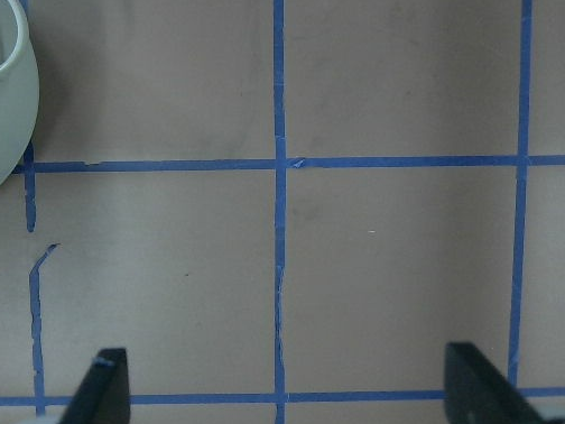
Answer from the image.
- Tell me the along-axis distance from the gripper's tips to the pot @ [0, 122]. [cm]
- about 25.1cm
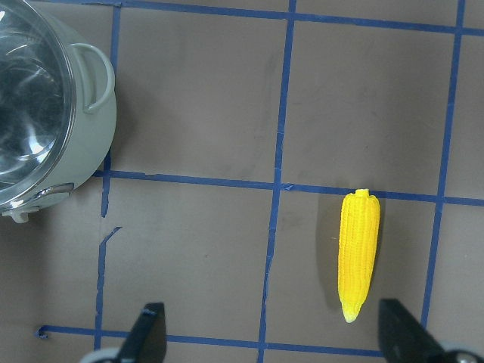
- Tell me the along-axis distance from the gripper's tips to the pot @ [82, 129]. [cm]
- about 22.1cm
